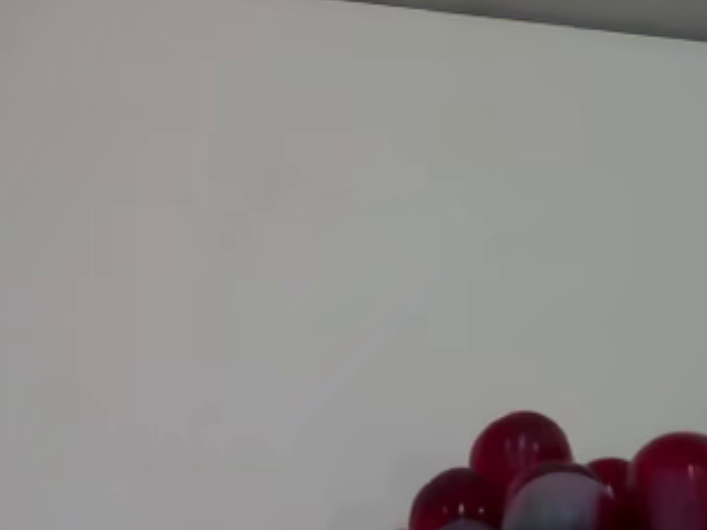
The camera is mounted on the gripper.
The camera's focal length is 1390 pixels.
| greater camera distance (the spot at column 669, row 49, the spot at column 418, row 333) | spot at column 669, row 49 |
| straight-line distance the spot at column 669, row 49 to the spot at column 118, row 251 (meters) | 0.211 |
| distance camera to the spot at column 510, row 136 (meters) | 0.428 |
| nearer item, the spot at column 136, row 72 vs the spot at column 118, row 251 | spot at column 118, row 251 |
